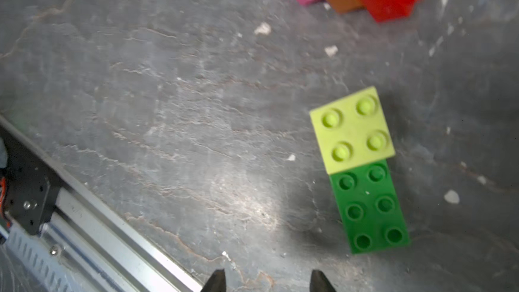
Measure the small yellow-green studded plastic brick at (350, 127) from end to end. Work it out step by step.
Actual size ≈ 3.2 cm
Opposite edges: (342, 98), (361, 165)
Size in pixels = √((361 - 342)² + (165 - 98)²) = 70 px
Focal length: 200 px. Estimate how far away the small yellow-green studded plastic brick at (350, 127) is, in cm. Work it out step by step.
Depth = focal length · actual size / size in pixels = 200 · 3.2 / 70 = 9.1 cm
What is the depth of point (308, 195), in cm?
14.3
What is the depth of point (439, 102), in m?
0.119
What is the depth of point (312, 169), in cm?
14.1
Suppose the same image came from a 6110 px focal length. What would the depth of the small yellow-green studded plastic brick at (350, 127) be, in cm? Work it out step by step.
Depth = focal length · actual size / size in pixels = 6110 · 3.2 / 70 = 279.3 cm
